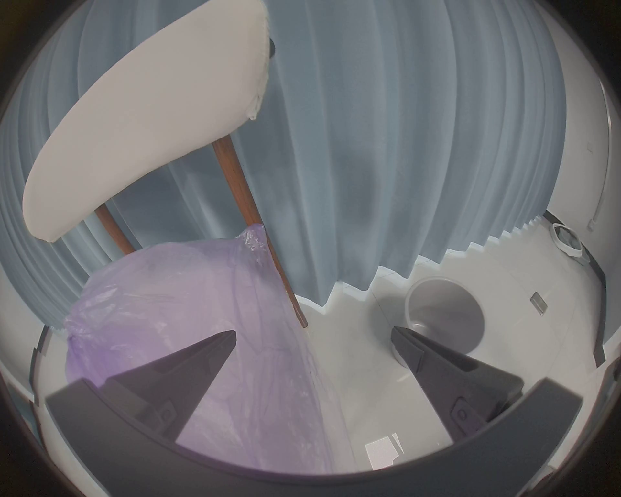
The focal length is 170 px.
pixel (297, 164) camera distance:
29.0 centimeters
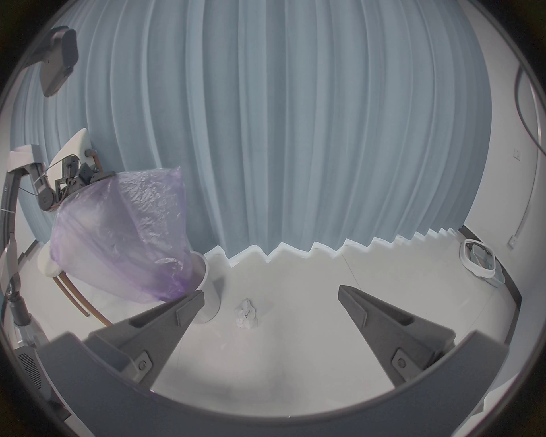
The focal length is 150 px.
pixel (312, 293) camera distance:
60.5 centimeters
